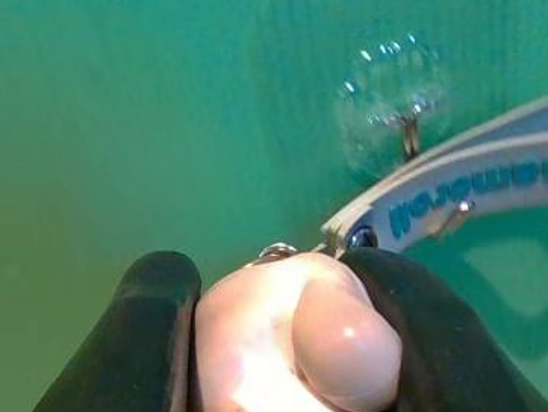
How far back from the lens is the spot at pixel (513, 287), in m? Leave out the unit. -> 0.137
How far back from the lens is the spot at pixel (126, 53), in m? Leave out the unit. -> 0.096
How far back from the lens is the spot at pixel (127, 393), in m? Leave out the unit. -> 0.062
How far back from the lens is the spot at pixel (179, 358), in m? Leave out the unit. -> 0.071
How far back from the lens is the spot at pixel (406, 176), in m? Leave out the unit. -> 0.112
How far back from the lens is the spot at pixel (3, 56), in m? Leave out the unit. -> 0.090
